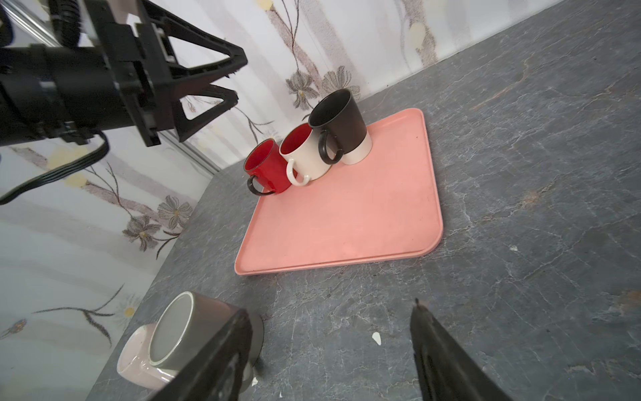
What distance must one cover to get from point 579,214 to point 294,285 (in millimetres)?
338

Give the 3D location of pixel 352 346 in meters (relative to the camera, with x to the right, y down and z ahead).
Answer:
(0.026, 0.163, 0.255)

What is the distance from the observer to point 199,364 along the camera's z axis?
0.065 m

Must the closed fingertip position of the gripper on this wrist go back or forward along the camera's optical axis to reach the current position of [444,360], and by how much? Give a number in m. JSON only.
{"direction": "back", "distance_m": 0.027}

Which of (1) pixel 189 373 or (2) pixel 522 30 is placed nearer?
(1) pixel 189 373

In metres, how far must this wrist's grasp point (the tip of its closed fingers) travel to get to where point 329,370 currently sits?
0.210

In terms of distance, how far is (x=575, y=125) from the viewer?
10.03 inches

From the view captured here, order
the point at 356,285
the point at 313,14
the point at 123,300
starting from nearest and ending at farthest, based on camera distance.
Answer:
the point at 356,285 → the point at 313,14 → the point at 123,300

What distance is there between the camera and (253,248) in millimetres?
457

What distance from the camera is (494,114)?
323mm

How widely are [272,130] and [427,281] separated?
63.0 cm

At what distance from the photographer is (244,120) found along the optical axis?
0.725 metres

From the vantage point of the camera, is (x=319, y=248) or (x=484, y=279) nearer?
(x=484, y=279)

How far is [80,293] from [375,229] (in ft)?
2.435

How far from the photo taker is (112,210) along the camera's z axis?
63.9 cm

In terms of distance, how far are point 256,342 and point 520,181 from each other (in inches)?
15.12

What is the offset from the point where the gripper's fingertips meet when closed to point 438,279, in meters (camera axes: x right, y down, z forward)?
(0.119, 0.038, 0.150)

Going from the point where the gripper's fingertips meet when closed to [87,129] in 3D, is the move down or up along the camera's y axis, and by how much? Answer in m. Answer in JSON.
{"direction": "up", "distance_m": 0.095}

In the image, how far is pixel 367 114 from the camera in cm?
50.5

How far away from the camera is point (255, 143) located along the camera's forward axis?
0.790 meters

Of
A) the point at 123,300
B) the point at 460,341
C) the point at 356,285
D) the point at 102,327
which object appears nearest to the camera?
the point at 460,341

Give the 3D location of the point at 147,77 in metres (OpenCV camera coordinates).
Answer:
(-0.132, -0.078, 0.163)

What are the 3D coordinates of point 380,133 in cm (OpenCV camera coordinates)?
(9.8, -10.7, 43.5)

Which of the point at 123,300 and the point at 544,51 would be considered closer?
the point at 544,51

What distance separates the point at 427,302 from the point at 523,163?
0.617 feet

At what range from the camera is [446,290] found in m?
0.235

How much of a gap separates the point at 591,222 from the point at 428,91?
0.314m
